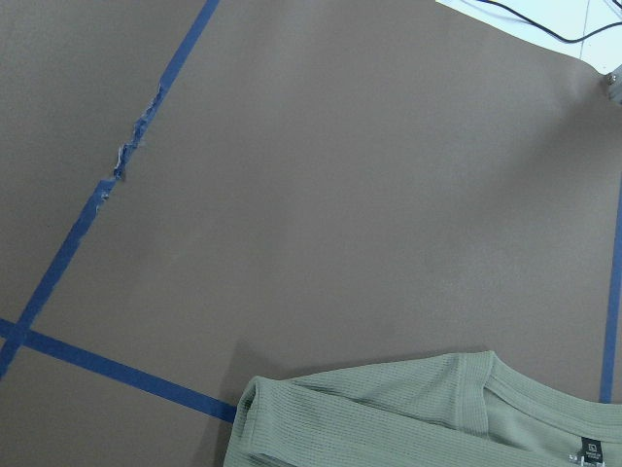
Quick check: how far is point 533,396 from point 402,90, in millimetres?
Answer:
Just about 262 mm.
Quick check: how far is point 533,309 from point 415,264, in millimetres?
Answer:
Just about 99 mm.
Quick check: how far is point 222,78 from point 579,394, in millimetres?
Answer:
Just about 365 mm.
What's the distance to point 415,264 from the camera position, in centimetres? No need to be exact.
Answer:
It's 34 cm away.
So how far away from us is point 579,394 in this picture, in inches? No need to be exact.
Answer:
13 in.
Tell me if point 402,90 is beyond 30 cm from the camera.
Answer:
yep
